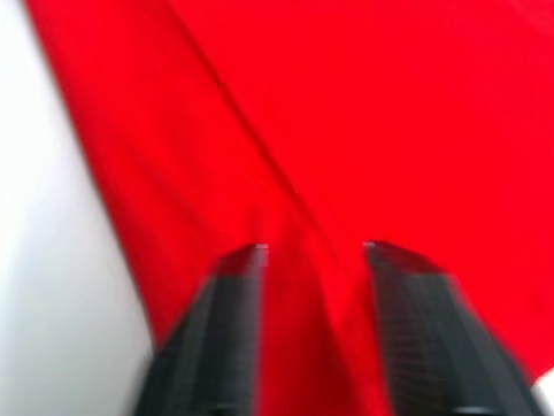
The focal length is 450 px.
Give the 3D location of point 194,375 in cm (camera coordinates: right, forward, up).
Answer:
(-1.1, 6.2, -2.3)

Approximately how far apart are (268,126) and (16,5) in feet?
0.429

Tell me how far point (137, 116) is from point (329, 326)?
0.092m

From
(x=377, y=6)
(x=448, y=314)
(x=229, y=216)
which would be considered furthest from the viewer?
(x=377, y=6)

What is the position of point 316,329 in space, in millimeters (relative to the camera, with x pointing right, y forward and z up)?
(10, 111, -30)

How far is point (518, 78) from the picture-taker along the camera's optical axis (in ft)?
0.546

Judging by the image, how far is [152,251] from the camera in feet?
0.410

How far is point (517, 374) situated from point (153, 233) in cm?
9.7

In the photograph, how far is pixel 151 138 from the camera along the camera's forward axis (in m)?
0.145

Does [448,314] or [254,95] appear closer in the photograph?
[448,314]

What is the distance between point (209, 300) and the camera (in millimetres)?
72

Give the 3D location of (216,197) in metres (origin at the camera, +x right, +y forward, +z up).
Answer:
(-0.018, 0.136, 0.003)

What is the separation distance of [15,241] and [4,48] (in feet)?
0.301

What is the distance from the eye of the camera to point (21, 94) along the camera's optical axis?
0.173m

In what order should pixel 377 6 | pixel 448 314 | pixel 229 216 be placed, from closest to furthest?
pixel 448 314 < pixel 229 216 < pixel 377 6

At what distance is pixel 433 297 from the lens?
7.0 cm

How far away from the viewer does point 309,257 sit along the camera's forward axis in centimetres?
12.7

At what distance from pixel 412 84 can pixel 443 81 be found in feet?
0.041

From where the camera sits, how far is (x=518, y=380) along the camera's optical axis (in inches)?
2.36

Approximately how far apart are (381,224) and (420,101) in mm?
53

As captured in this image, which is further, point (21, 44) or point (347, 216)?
point (21, 44)

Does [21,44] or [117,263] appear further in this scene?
[21,44]

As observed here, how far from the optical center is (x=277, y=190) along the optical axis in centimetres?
13.9
